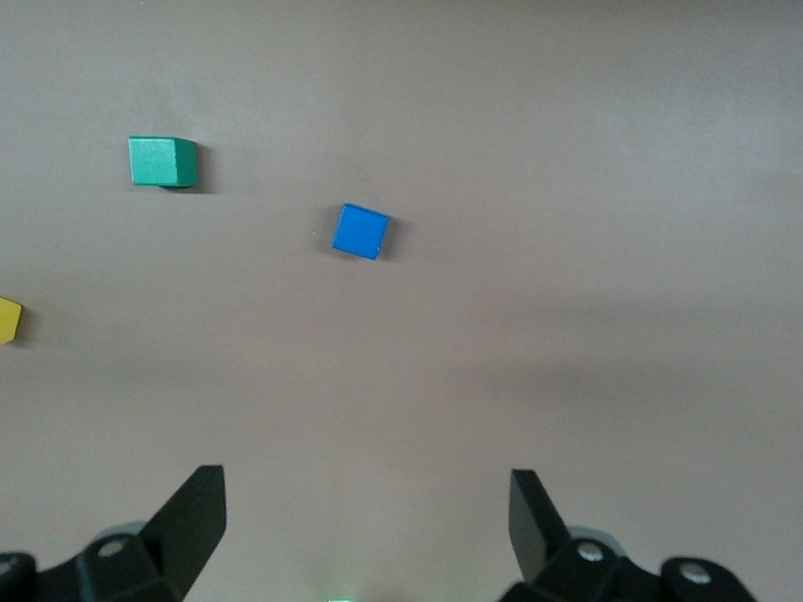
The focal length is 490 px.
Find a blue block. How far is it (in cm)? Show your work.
Location: (363, 232)
Endpoints: (336, 224), (383, 239)
Apparent span = √((383 − 336)² + (239 − 224)²) = 49 px
Physical span ≈ 5.3 cm
Depth = focal length × physical span / apparent span = 490 × 5.3 / 49 = 53.0 cm
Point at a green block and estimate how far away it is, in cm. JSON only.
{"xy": [162, 162], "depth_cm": 50.0}
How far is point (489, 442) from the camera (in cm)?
62.9
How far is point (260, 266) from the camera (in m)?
0.576
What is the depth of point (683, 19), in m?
0.521
